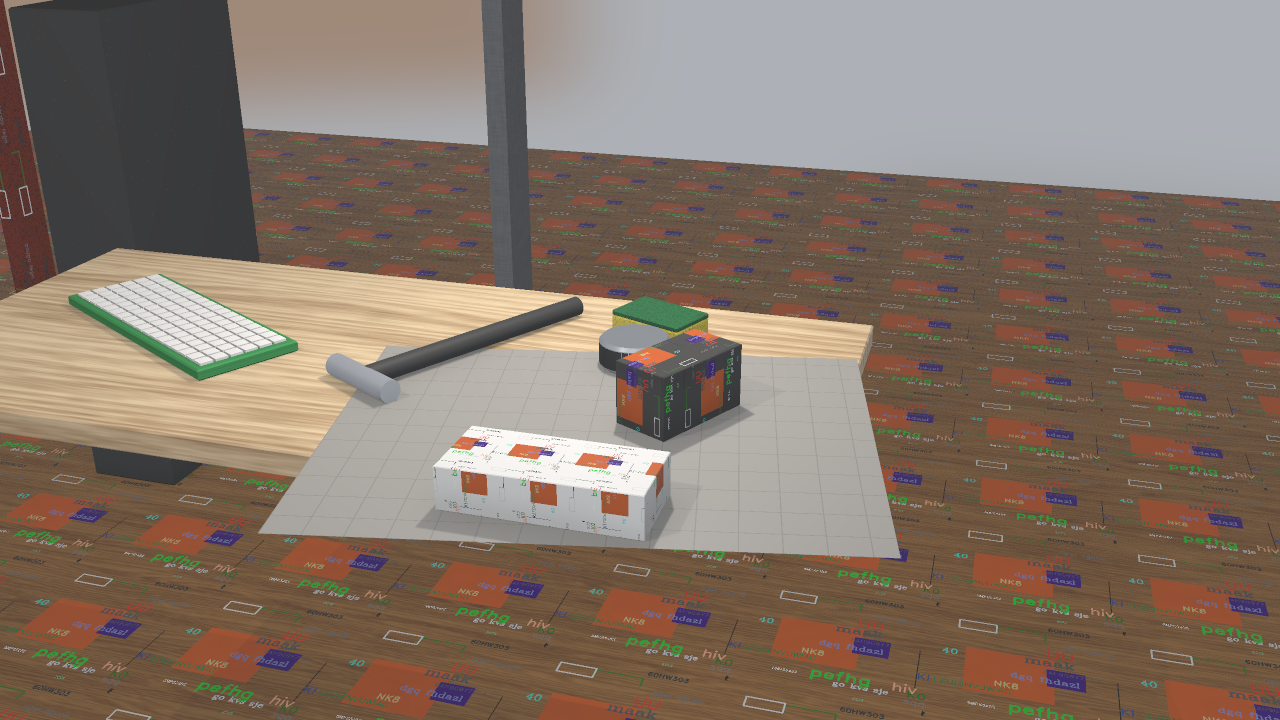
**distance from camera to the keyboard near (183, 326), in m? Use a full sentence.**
From the lens, the keyboard near (183, 326) is about 1.55 metres away.

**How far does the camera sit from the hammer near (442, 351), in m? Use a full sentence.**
The hammer near (442, 351) appears at a camera distance of 1.47 metres.

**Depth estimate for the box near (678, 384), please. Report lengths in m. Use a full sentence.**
The distance from the camera to the box near (678, 384) comes out to 1.28 metres.

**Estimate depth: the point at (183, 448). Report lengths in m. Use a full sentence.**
The point at (183, 448) has a depth from the camera of 1.31 metres.

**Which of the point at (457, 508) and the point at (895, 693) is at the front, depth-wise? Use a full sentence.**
Checking the point at (457, 508) against the point at (895, 693), the one with less depth is the point at (457, 508).

